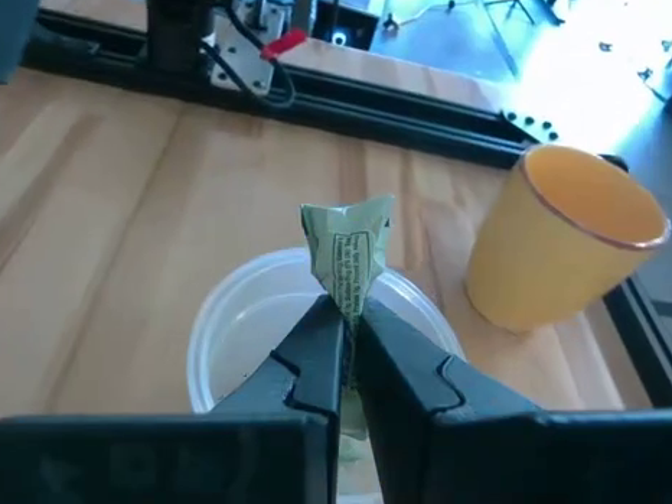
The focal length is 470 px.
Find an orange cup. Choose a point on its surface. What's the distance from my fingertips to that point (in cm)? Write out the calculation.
Where the fingertips would meet: pixel (358, 321), depth: about 10.9 cm
Orange cup: pixel (577, 224), depth: about 23.4 cm
Ahead = object depth - fingertip depth = 23.4 - 10.9 = 12.5 cm
Right of the fingertips: about 12.2 cm
Down from the fingertips: about -2.7 cm
Distance = sqrt(ahead^2 + right^2 + down^2) = sqrt(12.5^2 + 12.2^2 + (-2.7)^2) = 17.7 cm
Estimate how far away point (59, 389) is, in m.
0.227
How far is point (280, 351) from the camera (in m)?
0.078
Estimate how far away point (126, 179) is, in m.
0.333
